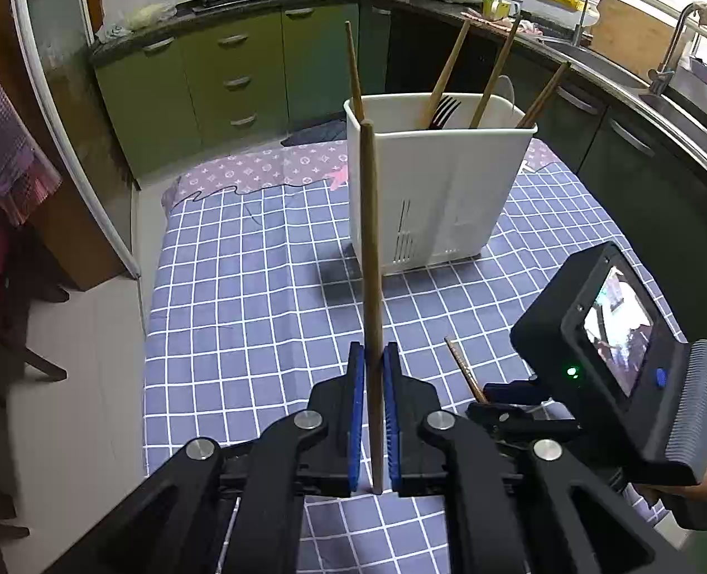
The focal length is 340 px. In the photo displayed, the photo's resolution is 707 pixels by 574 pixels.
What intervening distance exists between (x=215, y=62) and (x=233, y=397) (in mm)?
1539

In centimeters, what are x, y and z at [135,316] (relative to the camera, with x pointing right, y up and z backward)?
(-82.6, -11.9, -111.2)

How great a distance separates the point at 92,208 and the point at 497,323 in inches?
47.78

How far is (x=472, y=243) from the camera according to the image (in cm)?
32.6

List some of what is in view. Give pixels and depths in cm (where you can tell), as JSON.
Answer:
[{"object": "white utensil holder", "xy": [447, 189], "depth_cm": 25.2}, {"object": "wooden chopstick", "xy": [370, 261]}, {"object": "blue checked cloth", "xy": [241, 295], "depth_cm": 32.0}, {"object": "sink", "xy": [692, 128]}, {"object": "black fork", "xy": [445, 112], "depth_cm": 24.5}]

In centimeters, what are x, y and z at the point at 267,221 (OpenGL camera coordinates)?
(-9.8, 7.4, -37.6)

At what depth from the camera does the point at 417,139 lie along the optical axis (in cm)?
20.5

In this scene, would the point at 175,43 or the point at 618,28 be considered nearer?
the point at 618,28

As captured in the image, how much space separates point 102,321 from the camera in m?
1.092

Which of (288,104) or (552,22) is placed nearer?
(552,22)

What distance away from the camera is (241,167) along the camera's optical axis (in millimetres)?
437

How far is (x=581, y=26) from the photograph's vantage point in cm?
77.5

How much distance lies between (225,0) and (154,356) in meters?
1.664

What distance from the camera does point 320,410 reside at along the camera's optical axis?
86mm

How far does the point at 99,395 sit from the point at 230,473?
127.5cm

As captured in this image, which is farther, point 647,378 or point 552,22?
point 552,22

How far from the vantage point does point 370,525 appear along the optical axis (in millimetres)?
206

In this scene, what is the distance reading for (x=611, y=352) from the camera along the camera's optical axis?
110 mm
